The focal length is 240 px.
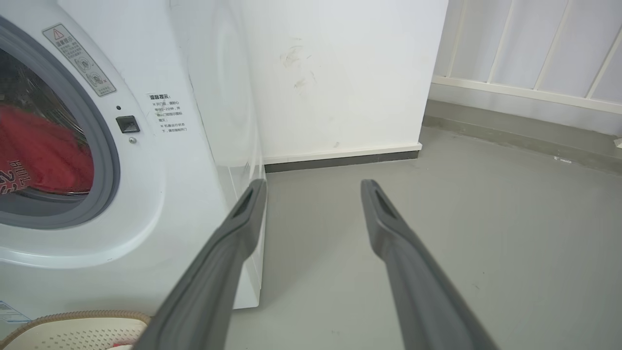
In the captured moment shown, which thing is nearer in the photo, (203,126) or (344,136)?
(203,126)

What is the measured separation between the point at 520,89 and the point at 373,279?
1.277 meters

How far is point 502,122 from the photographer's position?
1.201m

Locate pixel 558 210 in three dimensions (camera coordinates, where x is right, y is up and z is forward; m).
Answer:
(0.835, -0.129, 0.766)

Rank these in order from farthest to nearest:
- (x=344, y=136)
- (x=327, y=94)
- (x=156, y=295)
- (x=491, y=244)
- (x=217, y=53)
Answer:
1. (x=344, y=136)
2. (x=327, y=94)
3. (x=491, y=244)
4. (x=156, y=295)
5. (x=217, y=53)

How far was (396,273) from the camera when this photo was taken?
0.075m

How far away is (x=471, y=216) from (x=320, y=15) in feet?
2.662

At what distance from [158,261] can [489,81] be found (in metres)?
1.606

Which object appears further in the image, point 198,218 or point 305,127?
point 305,127

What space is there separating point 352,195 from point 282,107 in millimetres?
422

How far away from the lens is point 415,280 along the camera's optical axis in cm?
6.8

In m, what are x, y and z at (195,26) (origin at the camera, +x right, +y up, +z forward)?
(-0.145, 0.185, 0.300)

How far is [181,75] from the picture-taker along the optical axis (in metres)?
0.264

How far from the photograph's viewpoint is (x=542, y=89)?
113.8cm

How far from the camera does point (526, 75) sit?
1144 mm

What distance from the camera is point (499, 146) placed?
1.124 m

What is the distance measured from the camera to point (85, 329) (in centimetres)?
43.9

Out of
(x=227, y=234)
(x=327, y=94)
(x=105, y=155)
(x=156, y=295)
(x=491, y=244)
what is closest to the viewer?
(x=227, y=234)

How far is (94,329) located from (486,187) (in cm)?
119.9

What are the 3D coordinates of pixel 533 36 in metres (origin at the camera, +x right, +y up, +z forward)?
(1.043, 0.633, 1.058)

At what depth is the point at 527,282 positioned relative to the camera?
0.582 metres

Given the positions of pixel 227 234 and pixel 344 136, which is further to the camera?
pixel 344 136

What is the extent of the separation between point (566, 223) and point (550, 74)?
0.807 metres
